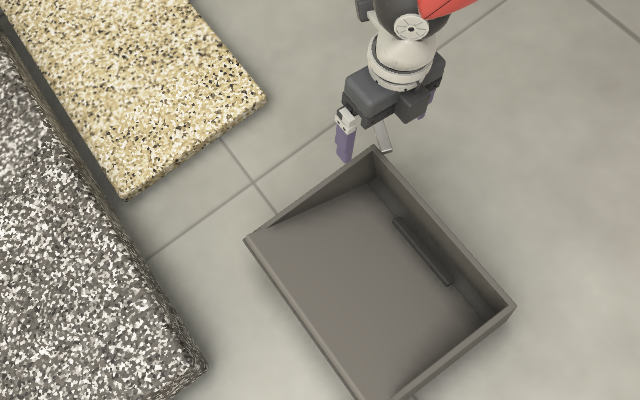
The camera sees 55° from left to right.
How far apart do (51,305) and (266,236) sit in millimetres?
315

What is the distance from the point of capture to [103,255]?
85.1cm

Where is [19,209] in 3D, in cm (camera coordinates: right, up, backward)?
(-44.3, -1.4, -89.9)

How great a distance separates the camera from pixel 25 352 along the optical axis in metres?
0.817

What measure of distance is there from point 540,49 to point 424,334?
0.491 meters

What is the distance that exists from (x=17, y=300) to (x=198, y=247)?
0.257 metres

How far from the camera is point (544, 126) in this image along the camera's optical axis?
90.4cm

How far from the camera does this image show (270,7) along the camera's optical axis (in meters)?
1.062

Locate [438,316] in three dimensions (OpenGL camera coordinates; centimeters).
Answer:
(15.4, -15.1, -79.2)

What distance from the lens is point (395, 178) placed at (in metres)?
0.811

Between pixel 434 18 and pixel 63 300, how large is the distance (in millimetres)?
616

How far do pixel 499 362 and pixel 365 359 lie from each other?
19.3cm

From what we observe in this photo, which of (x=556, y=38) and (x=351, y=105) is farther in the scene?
(x=556, y=38)

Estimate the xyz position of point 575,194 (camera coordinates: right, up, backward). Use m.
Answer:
(0.360, 0.008, -0.860)

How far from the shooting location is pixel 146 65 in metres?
1.027

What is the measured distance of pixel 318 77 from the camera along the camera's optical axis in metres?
0.995

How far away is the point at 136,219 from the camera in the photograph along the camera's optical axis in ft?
3.128

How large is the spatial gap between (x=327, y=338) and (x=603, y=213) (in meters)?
0.426

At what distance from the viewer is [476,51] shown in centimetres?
96.7

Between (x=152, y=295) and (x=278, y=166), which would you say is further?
(x=278, y=166)

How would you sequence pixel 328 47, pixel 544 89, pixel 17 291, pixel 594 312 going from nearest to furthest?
1. pixel 594 312
2. pixel 17 291
3. pixel 544 89
4. pixel 328 47

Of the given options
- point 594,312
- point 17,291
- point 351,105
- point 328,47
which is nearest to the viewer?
point 351,105

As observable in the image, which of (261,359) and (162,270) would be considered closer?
(261,359)
